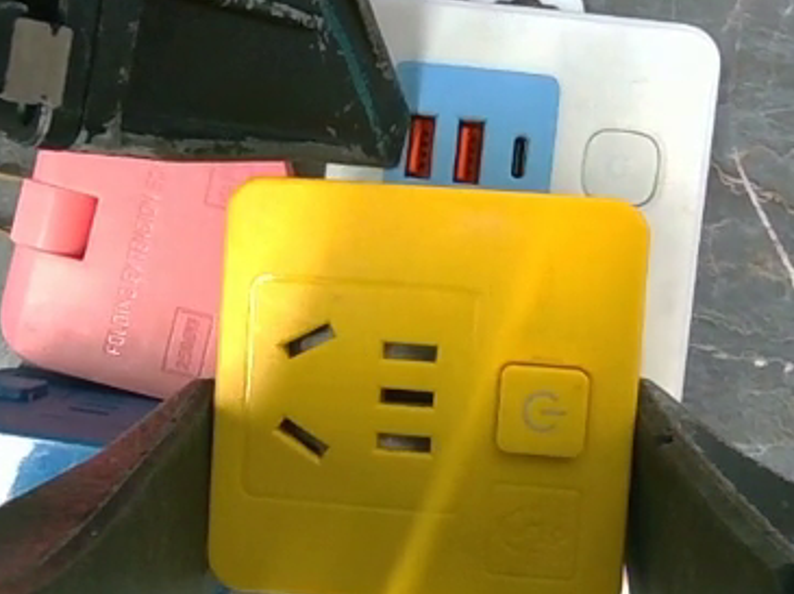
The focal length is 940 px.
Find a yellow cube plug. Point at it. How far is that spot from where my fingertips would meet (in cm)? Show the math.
Where the fingertips would meet: pixel (422, 398), depth ≈ 15.0 cm
Yellow cube plug: pixel (427, 310), depth ≈ 12.7 cm
Ahead = object depth − fingertip depth = 12.7 − 15.0 = -2.3 cm
Right of the fingertips ≈ 0.1 cm
Down from the fingertips ≈ -1.4 cm
Straight-line distance = √(ahead² + right² + down²) = √((-2.3)² + 0.1² + (-1.4)²) = 2.7 cm
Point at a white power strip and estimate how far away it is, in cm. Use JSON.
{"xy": [631, 70], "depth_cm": 19.0}
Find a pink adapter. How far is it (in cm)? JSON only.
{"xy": [120, 218], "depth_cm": 20.4}
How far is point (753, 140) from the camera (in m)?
0.222
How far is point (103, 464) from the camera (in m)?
0.107
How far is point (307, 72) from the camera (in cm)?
16.0
